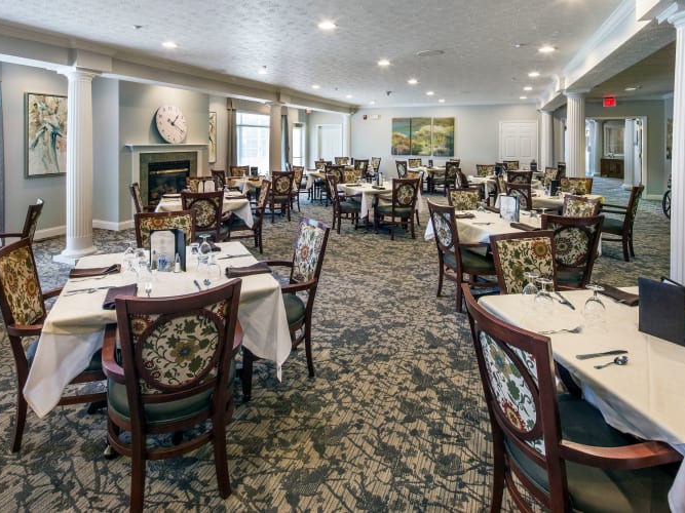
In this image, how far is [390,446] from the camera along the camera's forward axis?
2451 millimetres

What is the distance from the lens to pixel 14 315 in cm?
224

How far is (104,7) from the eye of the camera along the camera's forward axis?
4.81 meters

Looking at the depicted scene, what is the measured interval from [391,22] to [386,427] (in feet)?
15.0

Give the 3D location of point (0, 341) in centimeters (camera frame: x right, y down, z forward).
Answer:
(-261, 65, 365)

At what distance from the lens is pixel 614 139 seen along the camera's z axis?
24936 millimetres

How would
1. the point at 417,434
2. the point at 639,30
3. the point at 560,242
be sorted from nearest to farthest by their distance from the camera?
the point at 417,434 → the point at 560,242 → the point at 639,30

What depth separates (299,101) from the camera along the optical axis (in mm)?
12582

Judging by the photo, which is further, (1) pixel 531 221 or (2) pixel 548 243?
(1) pixel 531 221

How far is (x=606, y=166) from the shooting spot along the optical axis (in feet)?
77.9

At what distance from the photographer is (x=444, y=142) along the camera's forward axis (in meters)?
17.1

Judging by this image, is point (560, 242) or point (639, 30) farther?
point (639, 30)

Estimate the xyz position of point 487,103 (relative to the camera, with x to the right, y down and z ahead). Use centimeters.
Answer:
(463, -493, 1603)

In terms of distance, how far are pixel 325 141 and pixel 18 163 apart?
12390 millimetres

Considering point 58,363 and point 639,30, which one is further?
point 639,30

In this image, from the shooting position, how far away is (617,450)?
1328 mm

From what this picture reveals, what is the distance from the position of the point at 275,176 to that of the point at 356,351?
611 centimetres

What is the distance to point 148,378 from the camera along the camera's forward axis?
1742 millimetres

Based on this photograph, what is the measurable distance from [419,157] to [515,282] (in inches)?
596

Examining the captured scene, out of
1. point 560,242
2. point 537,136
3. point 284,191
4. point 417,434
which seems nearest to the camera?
point 417,434

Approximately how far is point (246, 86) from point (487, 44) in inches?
209

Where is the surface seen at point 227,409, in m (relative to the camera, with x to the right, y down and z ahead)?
(-0.52, 0.69, 2.21)

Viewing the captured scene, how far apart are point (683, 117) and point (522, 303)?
2526 millimetres
